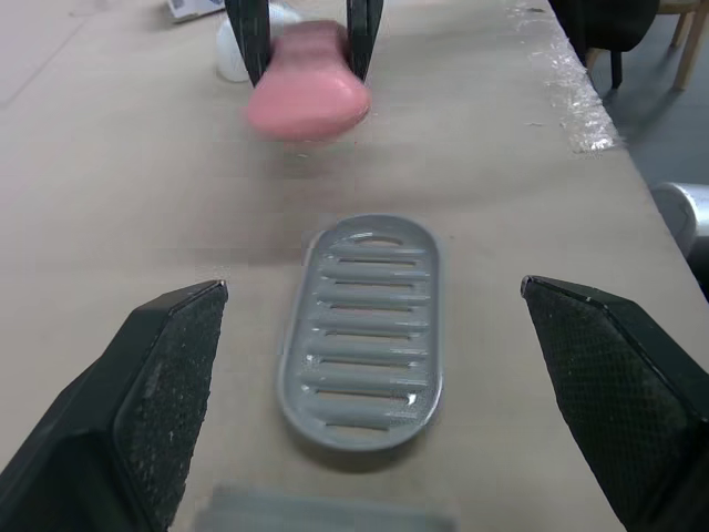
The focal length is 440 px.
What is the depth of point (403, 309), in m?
0.178
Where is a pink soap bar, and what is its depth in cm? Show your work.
Position in the image: (316, 91)
Edge pixels: (248, 106), (348, 67)
Span in the image = √((348 − 248)² + (106 − 67)²) = 107 px
Real span ≈ 3.9 cm
Depth = focal length × real span / span in the image = 440 × 3.9 / 107 = 16.0 cm
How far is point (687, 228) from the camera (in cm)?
27.4
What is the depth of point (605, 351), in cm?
7.2
